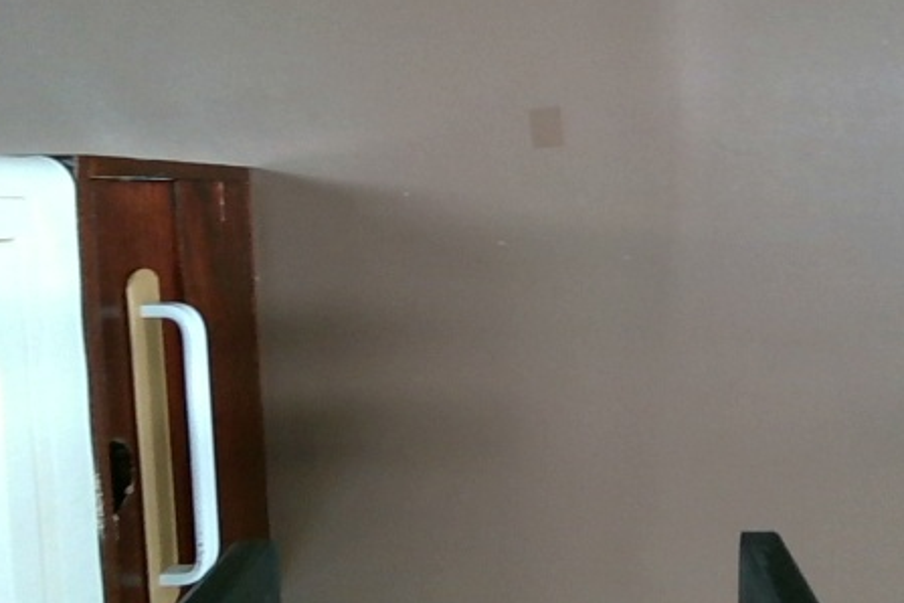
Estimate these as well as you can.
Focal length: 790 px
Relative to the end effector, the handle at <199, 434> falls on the left.
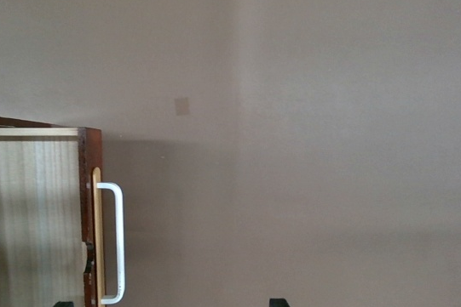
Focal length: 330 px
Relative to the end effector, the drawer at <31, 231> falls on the left.
